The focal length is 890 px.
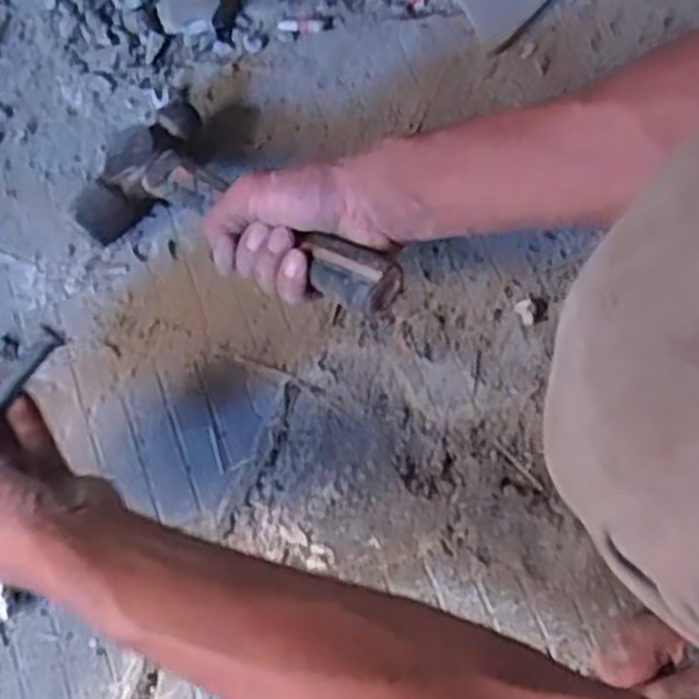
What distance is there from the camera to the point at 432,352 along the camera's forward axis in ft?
1.973

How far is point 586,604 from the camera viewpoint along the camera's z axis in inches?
21.40

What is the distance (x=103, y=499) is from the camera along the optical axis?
443mm

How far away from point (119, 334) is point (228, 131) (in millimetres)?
173

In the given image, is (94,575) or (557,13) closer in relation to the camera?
(94,575)

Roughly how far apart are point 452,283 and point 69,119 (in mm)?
314

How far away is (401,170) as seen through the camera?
19.39 inches

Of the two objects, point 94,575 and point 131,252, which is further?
point 131,252

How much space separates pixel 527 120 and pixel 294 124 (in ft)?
0.801

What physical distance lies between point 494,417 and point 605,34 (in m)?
0.319

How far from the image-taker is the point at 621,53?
675mm

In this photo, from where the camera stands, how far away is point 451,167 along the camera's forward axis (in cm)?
48.6

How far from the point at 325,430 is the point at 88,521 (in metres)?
0.196

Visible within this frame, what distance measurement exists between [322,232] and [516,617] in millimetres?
261

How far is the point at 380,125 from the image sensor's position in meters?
0.661

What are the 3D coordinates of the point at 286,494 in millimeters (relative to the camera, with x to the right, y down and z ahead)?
(-41, 93, 575)

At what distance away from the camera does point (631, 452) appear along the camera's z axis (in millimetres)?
180

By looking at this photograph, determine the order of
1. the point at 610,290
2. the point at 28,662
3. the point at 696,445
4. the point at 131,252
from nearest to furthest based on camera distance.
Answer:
the point at 696,445
the point at 610,290
the point at 28,662
the point at 131,252

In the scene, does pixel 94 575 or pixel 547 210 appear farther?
pixel 547 210

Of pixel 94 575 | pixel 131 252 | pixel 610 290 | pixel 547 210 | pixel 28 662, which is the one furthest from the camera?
pixel 131 252

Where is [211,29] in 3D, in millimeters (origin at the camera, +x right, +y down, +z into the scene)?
(-106, -247, 683)

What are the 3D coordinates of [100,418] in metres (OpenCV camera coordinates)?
(-0.165, 0.046, 0.594)

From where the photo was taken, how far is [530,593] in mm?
548
